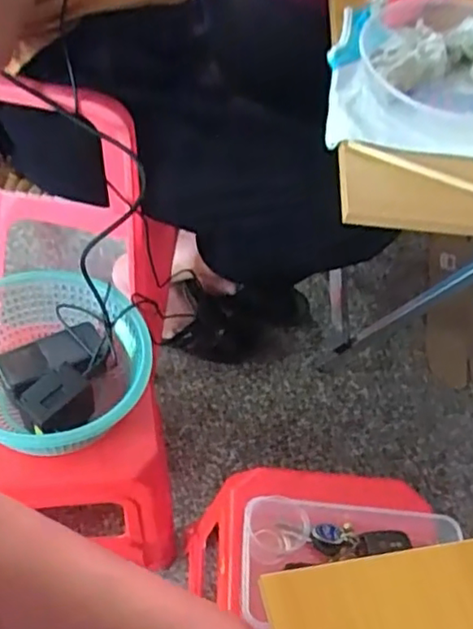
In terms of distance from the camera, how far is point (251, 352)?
1.222 metres

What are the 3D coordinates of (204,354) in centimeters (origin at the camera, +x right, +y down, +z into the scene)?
(-6.5, 8.3, 119.4)

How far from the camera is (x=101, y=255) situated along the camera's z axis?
1.257 meters

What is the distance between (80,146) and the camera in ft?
2.657

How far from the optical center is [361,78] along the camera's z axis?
2.773 feet

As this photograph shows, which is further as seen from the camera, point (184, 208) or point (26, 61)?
point (184, 208)

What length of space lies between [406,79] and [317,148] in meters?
0.146

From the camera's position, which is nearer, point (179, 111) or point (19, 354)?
point (19, 354)

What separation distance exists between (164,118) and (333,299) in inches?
23.66

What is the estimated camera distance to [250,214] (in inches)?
36.24

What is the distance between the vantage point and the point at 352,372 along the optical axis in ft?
4.048

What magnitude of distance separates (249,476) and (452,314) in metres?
0.763

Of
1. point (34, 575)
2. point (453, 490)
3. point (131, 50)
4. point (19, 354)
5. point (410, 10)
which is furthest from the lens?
point (453, 490)

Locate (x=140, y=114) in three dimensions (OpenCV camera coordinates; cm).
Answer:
(-12.9, -24.2, 86.0)

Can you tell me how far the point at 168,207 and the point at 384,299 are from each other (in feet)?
2.130

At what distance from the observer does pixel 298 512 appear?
0.678 metres

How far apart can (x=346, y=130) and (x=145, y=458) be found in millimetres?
436

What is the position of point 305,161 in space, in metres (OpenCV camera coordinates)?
(0.073, -0.167, 0.806)

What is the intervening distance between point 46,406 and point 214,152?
0.407 metres

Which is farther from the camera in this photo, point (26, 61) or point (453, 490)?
point (453, 490)

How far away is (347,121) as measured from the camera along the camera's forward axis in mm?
799

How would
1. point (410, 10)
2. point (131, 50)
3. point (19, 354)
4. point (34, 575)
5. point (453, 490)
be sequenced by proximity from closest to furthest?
point (34, 575) < point (19, 354) < point (131, 50) < point (410, 10) < point (453, 490)

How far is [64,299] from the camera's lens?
0.795m
